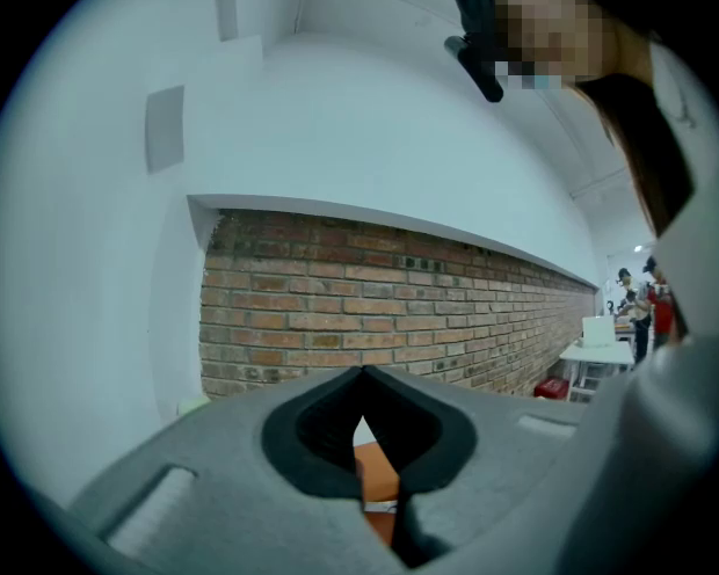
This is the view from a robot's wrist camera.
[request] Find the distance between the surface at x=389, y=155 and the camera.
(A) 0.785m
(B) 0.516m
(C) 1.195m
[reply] (B) 0.516m
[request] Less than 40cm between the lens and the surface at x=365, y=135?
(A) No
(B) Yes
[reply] (A) No
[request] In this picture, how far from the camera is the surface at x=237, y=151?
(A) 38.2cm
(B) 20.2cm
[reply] (A) 38.2cm
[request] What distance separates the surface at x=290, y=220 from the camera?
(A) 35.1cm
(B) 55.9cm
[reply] (B) 55.9cm
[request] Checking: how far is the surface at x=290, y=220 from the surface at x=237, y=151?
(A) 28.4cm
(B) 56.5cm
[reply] (A) 28.4cm
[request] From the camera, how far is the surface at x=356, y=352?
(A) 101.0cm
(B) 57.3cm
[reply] (B) 57.3cm
